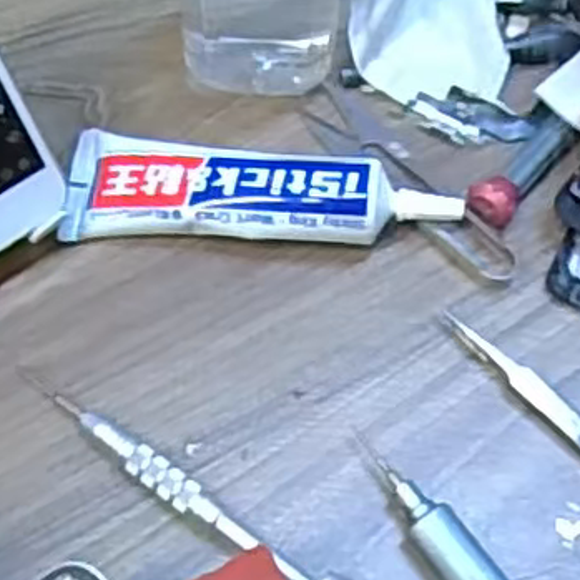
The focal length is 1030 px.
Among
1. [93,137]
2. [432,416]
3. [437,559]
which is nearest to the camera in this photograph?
[437,559]

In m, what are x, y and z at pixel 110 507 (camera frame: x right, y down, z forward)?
(-0.056, 0.068, 0.328)

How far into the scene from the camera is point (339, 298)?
361mm

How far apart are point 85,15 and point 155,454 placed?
0.629 ft

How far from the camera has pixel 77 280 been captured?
1.187 ft

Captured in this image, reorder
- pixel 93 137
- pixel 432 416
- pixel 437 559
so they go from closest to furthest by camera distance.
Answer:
pixel 437 559
pixel 432 416
pixel 93 137

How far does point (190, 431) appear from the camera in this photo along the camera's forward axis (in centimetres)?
33.9

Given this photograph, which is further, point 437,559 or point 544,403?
point 544,403

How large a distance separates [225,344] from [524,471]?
105mm

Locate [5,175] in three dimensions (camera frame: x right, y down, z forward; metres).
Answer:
(-0.094, -0.038, 0.336)

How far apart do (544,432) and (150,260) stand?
144 mm

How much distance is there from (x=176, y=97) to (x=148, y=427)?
0.14 meters

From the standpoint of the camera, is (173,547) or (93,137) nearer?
(173,547)

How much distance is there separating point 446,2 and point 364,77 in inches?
1.80

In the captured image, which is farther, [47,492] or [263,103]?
[263,103]

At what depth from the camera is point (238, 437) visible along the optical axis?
34.0cm

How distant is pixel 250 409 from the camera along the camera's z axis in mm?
344

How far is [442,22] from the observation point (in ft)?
1.31

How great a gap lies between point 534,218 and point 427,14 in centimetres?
9.3

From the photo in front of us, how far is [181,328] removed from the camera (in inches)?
13.97

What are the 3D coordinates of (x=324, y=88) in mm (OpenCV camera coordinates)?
(14, -79, 401)

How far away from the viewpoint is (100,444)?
1.088 feet

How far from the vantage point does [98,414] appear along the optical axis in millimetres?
338
